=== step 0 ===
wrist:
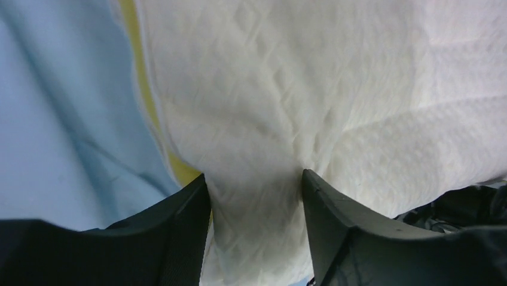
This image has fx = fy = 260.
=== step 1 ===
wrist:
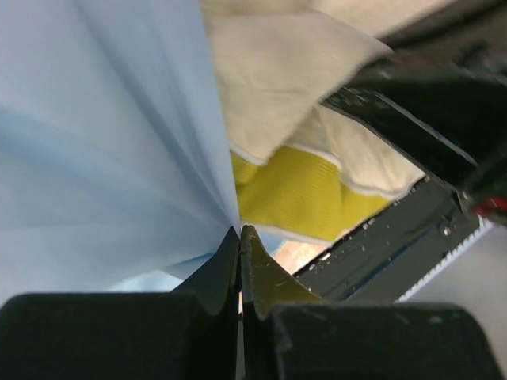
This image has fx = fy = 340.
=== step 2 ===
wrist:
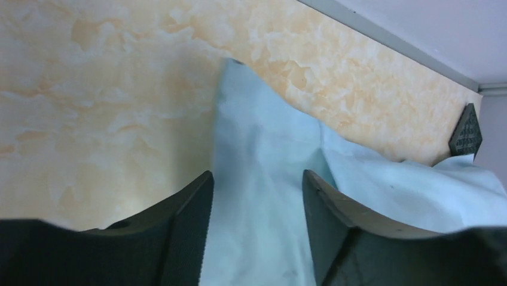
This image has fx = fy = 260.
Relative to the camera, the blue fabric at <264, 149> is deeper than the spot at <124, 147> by 65 mm.
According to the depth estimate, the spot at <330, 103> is 326 mm from the camera.
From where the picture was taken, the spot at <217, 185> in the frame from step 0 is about 128 mm away.
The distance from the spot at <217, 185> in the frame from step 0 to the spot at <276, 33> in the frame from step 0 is 82 mm.
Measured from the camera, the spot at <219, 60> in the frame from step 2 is 236 mm away.
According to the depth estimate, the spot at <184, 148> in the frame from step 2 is 226 mm from the camera.
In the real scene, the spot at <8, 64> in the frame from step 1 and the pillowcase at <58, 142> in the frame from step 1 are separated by 50 mm, point to point.
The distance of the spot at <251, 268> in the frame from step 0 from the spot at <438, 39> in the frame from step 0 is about 232 mm.
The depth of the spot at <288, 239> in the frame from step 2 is 283 mm.
